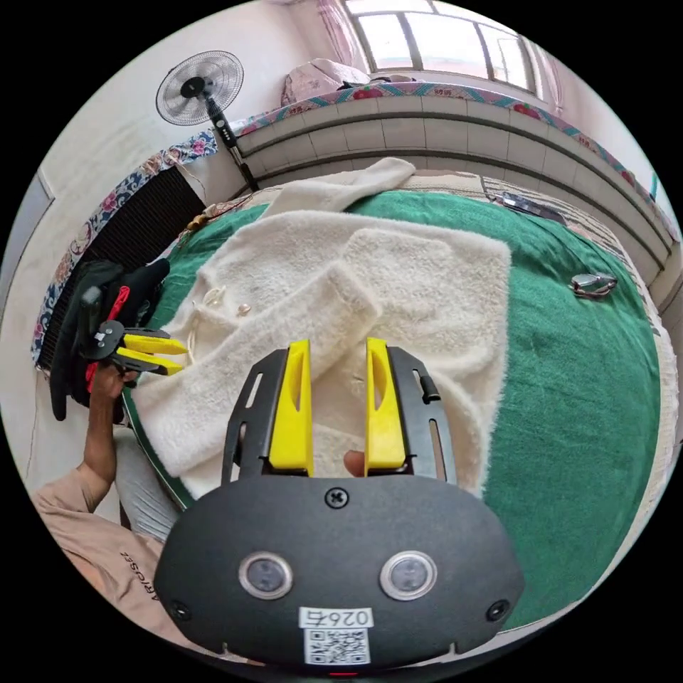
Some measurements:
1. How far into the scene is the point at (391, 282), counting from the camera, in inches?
approx. 9.4 inches
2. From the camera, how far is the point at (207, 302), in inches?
approx. 12.9 inches
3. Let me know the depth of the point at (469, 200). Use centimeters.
approx. 29.9 centimeters
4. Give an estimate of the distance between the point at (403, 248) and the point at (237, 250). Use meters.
approx. 0.347 meters
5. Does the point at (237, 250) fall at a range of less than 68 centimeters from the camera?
yes
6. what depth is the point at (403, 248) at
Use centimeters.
approx. 25.9 centimeters
